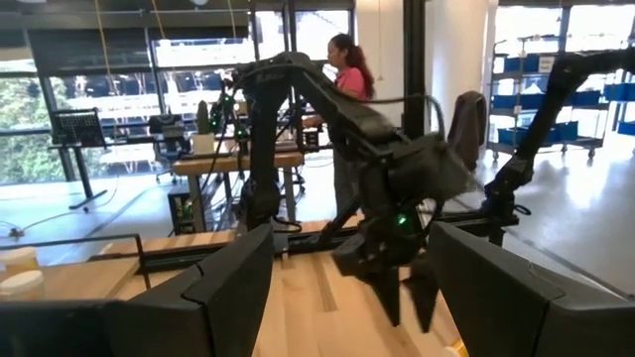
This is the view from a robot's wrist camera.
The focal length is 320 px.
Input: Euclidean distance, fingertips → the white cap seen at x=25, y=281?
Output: 32.3 cm
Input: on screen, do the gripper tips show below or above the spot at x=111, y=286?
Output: above
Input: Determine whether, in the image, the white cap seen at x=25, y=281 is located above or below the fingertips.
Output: below
